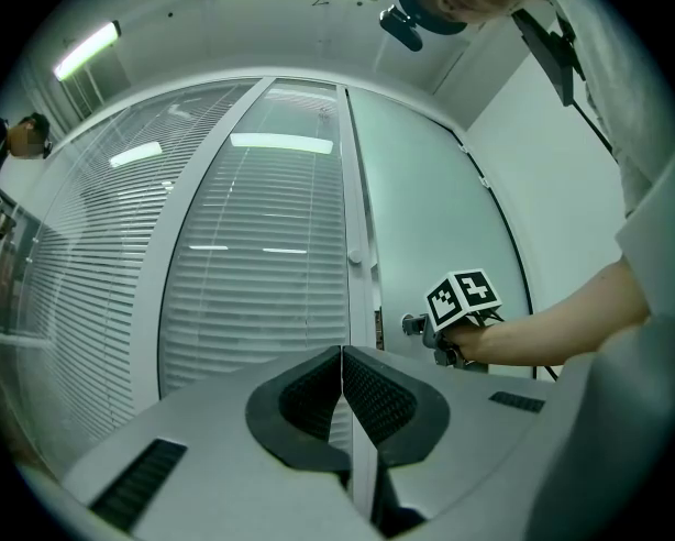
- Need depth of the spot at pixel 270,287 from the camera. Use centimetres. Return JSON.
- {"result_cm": 30.9}
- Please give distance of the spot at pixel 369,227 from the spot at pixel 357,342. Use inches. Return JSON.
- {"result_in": 10.4}
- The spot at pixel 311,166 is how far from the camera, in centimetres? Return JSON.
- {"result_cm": 42.0}
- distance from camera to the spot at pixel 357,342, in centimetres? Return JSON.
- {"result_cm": 30.4}
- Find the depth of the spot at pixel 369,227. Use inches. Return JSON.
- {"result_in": 15.5}
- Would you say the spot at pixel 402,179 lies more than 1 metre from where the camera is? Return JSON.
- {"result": false}
